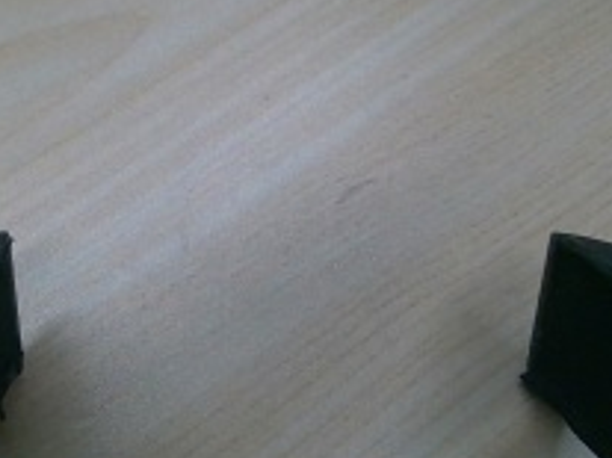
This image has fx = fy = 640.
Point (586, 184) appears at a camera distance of 0.127 metres.
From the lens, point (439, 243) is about 0.117 metres away.
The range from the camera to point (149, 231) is 0.112 metres.
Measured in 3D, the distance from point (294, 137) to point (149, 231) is 0.034 metres.
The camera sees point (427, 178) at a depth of 0.124 metres.
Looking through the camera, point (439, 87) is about 0.134 metres away.
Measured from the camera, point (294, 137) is 0.125 metres away.
